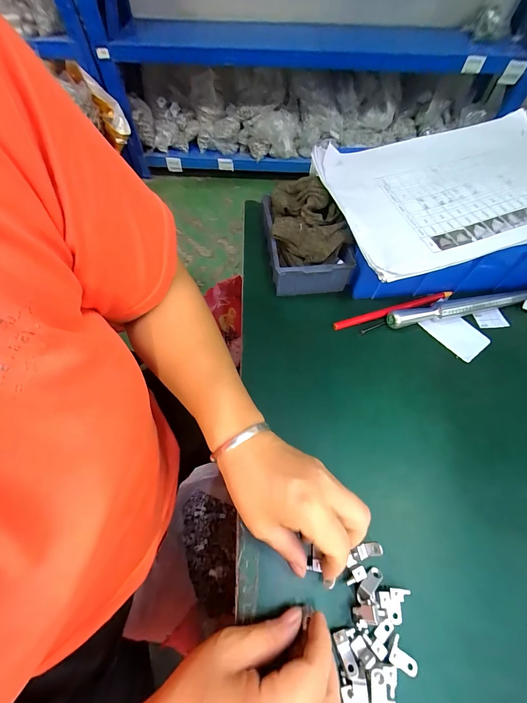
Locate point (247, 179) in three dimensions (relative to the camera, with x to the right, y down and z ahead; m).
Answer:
(-0.107, -1.177, 2.010)

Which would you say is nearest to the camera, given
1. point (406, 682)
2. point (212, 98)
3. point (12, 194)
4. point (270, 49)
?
point (12, 194)

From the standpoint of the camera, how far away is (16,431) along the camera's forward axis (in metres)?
0.139

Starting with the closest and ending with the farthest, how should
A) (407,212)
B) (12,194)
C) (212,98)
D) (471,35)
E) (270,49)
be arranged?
(12,194) < (407,212) < (471,35) < (270,49) < (212,98)

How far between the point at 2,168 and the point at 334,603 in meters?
0.337

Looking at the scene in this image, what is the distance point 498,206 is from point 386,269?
6.29 inches

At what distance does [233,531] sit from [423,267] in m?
0.685

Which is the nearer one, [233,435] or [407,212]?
[233,435]

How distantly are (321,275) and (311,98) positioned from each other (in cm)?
231.2

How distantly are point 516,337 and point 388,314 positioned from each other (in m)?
0.164

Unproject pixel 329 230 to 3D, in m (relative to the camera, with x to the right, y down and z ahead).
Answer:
(0.079, -0.146, 0.352)

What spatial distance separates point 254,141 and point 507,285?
202.1 centimetres

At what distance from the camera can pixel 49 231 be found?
138 mm

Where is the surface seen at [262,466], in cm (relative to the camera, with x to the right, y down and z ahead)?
(-0.1, 8.6, 21.9)

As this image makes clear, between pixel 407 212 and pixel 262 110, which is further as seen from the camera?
pixel 262 110

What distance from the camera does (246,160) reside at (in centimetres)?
196.4

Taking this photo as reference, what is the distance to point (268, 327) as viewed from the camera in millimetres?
370

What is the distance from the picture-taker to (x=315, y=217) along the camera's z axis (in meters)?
0.364

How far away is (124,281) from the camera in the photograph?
0.202 m

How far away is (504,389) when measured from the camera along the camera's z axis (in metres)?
0.325

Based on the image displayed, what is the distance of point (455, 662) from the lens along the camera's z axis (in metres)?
0.222

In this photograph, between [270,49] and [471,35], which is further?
[270,49]

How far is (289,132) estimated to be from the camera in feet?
6.056
